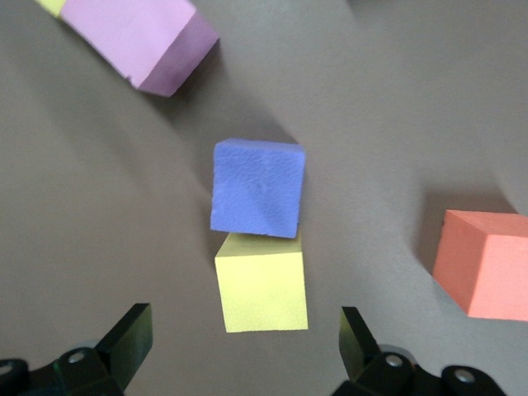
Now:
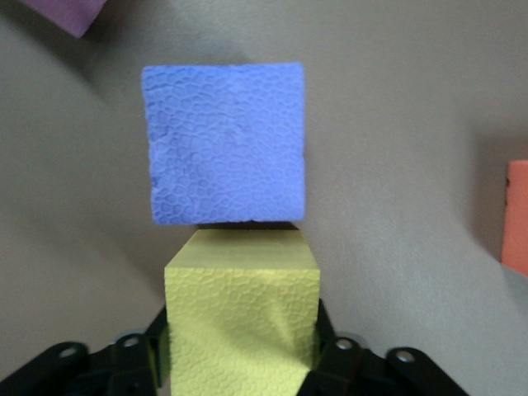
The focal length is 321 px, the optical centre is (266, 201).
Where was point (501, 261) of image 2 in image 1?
[432, 274]
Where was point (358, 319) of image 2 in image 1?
[329, 298]
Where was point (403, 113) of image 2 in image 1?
[376, 168]
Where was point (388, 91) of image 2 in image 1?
[369, 153]
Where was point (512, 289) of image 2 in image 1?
[437, 293]
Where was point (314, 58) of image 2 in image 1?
[321, 125]
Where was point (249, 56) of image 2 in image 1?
[278, 119]
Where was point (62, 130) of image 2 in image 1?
[151, 153]
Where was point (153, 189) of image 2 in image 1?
[213, 210]
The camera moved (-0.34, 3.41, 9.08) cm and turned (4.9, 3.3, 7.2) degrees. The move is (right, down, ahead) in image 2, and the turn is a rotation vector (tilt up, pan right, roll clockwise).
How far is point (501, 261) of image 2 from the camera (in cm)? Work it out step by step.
Same point in image 1: (432, 274)
Lens distortion: small
With the camera's turn undone = (432, 274) rotated by (-4.9, -3.3, -7.2) degrees = (422, 281)
Disparity in x = 422 - 501 = -79 px
Pixels from centre = 422 - 266 = 156 px
Depth = (focal length * move right - pixels from centre * move ahead) / disparity = (321 * (-0.34) - 156 * 9.08) / (-79) = (-109.14 - 1416.48) / (-79) = -1525.62 / (-79) = 19.3 cm
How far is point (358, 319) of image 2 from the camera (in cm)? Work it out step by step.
Same point in image 1: (329, 298)
Lens distortion: small
With the camera's turn undone = (329, 298) rotated by (-4.9, -3.3, -7.2) degrees = (325, 320)
Disparity in x = 325 - 358 = -33 px
Pixels from centre = 325 - 266 = 59 px
Depth = (focal length * move right - pixels from centre * move ahead) / disparity = (321 * (-0.34) - 59 * 9.08) / (-33) = (-109.14 - 535.72) / (-33) = -644.86 / (-33) = 19.5 cm
